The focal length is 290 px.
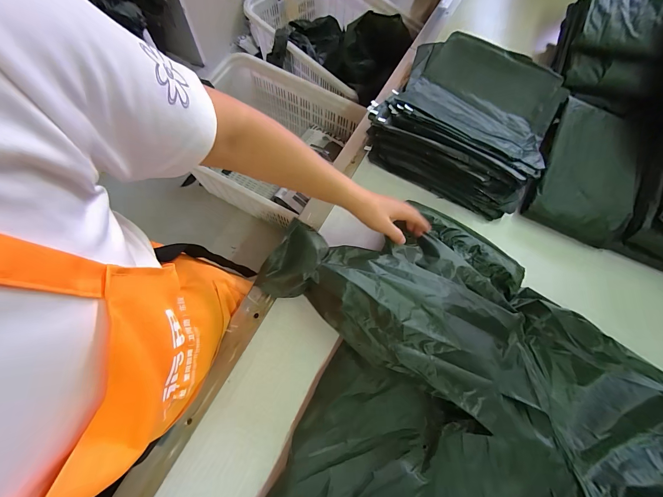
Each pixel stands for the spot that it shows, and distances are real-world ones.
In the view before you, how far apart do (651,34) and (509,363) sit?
0.739m

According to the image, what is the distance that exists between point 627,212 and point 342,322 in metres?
0.589

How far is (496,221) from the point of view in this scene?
23.14 inches

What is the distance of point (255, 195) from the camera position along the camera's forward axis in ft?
3.416

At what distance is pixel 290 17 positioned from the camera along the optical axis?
1.567m

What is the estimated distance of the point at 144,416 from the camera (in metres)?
0.216

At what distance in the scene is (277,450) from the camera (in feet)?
1.358

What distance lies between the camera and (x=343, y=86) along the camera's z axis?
1229mm

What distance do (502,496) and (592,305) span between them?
385 mm

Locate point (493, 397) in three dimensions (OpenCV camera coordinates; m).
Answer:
(0.227, 0.209, 0.410)

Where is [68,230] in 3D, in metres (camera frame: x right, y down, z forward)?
(-0.156, -0.011, 0.173)

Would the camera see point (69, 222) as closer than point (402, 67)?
Yes

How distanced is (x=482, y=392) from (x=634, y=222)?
450 mm

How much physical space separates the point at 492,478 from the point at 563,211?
48.2 centimetres

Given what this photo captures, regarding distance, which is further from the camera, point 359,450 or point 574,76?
point 574,76

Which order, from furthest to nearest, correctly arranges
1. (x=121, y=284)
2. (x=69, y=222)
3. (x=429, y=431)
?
(x=429, y=431), (x=121, y=284), (x=69, y=222)

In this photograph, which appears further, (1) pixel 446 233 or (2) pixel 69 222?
(1) pixel 446 233

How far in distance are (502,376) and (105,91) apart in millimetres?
596

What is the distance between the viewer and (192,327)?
38.9cm

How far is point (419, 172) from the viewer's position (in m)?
0.592

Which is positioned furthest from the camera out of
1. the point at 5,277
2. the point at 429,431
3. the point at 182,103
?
the point at 429,431

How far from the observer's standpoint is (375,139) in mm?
608

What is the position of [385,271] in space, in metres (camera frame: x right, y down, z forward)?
(0.081, 0.034, 0.438)
